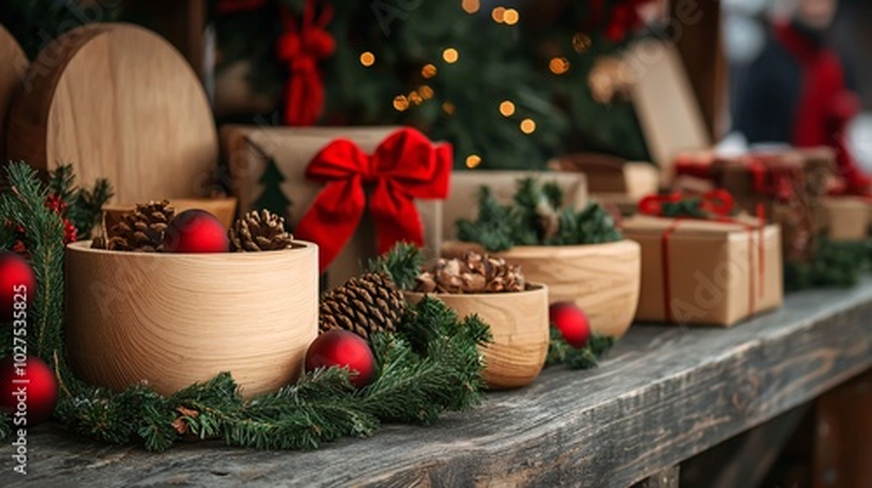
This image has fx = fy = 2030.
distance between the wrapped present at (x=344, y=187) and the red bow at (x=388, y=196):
0.04 m
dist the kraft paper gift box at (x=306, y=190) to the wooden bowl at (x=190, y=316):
0.40 m
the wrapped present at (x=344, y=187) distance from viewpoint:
1.93 m
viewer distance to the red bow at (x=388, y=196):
1.93 m
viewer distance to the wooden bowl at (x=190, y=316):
1.56 m
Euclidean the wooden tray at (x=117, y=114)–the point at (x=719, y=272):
0.67 m
